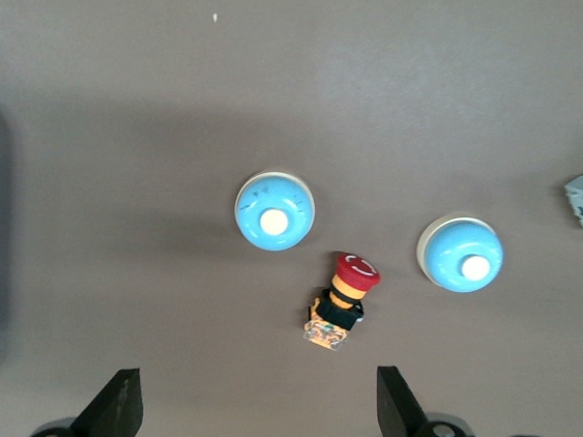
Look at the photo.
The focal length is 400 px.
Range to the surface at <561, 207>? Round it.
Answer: about 33cm
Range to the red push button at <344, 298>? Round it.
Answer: about 32cm
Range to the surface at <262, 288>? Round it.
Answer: about 35cm
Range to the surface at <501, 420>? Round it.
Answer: about 39cm
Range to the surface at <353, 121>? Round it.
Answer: about 31cm
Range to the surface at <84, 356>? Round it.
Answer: about 37cm
